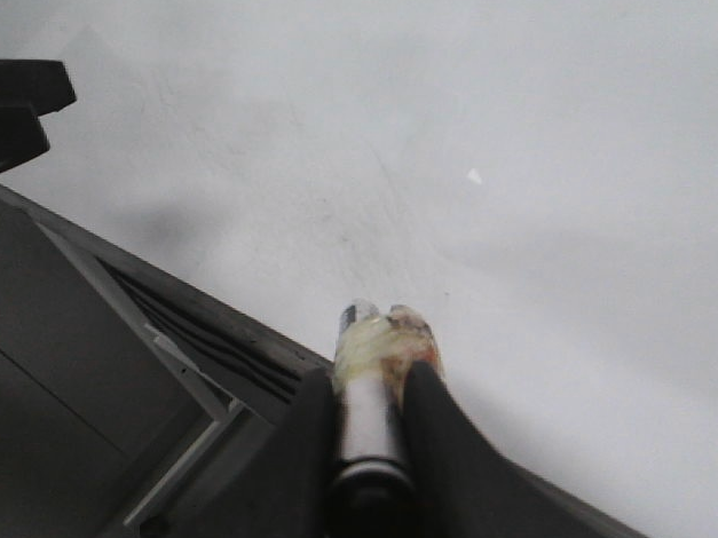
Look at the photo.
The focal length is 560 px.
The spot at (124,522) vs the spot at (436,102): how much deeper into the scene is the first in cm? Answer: 102.2 cm
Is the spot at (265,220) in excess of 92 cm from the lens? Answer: Nope
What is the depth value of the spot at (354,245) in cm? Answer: 33.0 cm
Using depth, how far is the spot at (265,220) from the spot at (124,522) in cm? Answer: 120.1 cm
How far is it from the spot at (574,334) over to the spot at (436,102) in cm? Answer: 13.0 cm
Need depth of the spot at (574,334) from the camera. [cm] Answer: 24.9 cm
